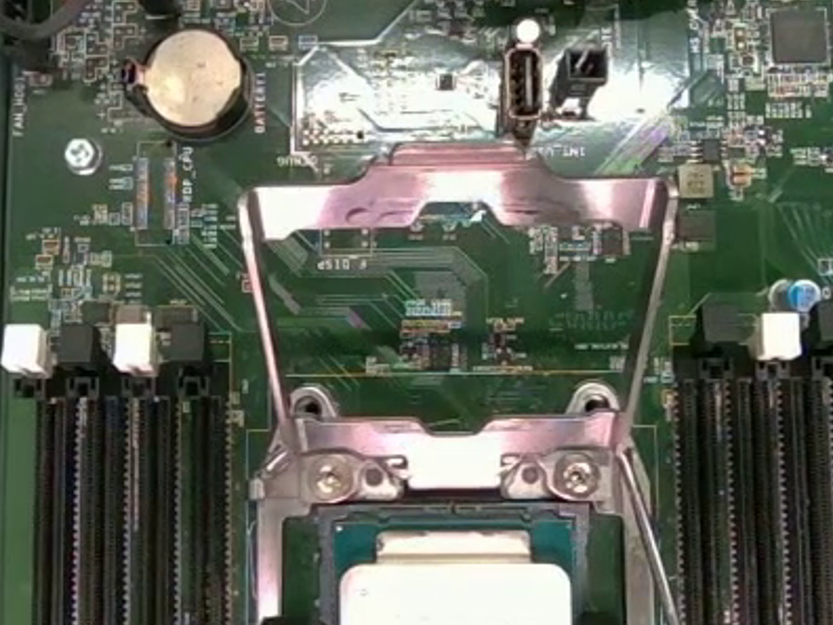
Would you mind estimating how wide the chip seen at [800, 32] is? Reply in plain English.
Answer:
To grasp the chip seen at [800, 32], the gripper must open about 0.4 inches.
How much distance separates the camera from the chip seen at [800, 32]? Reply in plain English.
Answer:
The chip seen at [800, 32] is at a depth of 6.6 inches.
